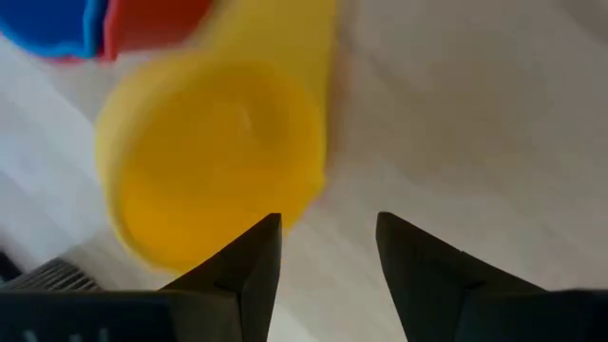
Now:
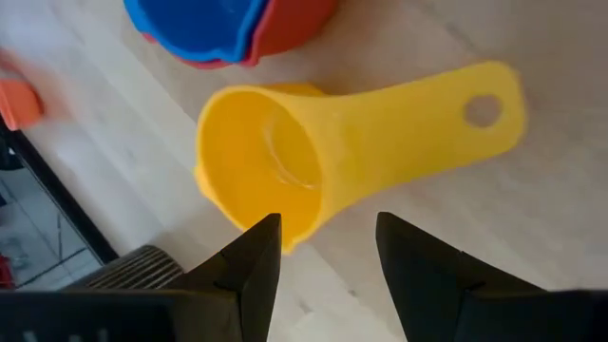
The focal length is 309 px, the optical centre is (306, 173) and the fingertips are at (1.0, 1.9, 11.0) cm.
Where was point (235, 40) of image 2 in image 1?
[81, 30]
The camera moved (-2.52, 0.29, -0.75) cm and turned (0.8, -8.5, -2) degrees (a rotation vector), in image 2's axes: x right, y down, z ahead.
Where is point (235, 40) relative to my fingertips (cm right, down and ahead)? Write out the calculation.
In image 1: (81, 30)
Lens distortion: small
Corrected for the turn = (81, 30) rotated by (-0.8, 8.5, 2) degrees = (150, 41)
Shift in x = 150 − 235 = -85 px
Pixels from centre = 150 − 306 = -156 px
Depth = (focal length × move right − pixels from centre × move ahead) ÷ shift = (309 × (-2.52) − (-156) × (-0.75)) ÷ (-85) = (-778.68 − 117) ÷ (-85) = -895.68 ÷ (-85) = 10.5 cm
Right of the camera = (x − centre x) × depth ÷ focal length = (235 − 306) × 10.5 ÷ 309 = -2.4 cm
Down from the camera = (y − centre y) × depth ÷ focal length = (40 − 173) × 10.5 ÷ 309 = -4.5 cm
Offset = (right, down, depth) − fingertips = (-2.4, -4.5, 10.5) − (1.0, 1.9, 11.0) = (-3.4, -6.4, -0.5) cm
Between the fingers? no
